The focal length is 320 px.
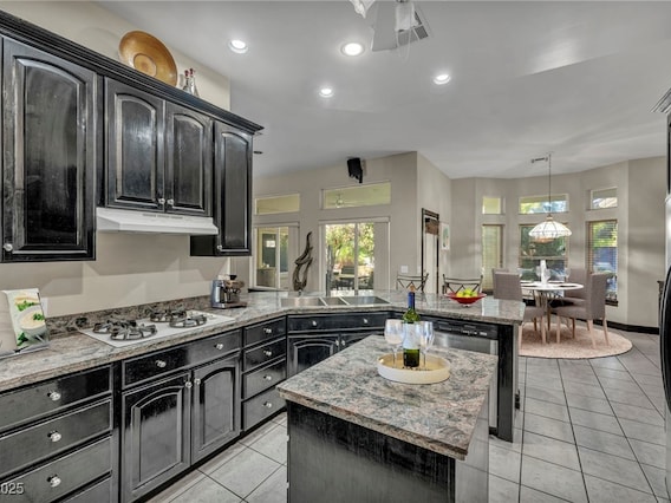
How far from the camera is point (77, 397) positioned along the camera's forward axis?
148 cm

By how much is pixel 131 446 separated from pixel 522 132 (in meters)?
5.23

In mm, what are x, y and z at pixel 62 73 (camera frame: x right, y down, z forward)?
(-1468, -956, 1735)

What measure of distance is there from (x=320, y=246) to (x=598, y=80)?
14.6 feet

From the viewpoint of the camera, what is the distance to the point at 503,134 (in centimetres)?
444

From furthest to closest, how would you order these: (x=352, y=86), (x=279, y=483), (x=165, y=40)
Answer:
1. (x=352, y=86)
2. (x=165, y=40)
3. (x=279, y=483)

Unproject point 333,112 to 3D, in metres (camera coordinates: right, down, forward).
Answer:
(-0.02, -1.62, 3.76)

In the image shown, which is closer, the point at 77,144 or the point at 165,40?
the point at 77,144

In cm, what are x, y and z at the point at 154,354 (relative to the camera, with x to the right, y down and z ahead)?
(-101, 57, 179)

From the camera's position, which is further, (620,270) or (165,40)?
(620,270)

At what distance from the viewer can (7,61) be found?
154cm

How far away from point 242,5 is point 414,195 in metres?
3.69

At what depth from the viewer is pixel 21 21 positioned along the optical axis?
156cm

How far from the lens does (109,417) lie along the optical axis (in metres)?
1.60

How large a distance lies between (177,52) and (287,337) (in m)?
2.49

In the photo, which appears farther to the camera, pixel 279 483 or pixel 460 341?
pixel 460 341

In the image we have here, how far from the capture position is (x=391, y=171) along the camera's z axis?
17.8 ft

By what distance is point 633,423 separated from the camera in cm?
268

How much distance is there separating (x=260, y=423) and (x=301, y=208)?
446cm

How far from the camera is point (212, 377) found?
210 centimetres

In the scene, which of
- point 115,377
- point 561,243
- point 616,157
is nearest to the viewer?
point 115,377

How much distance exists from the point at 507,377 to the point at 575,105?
10.2ft

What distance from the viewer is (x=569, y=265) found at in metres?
6.73
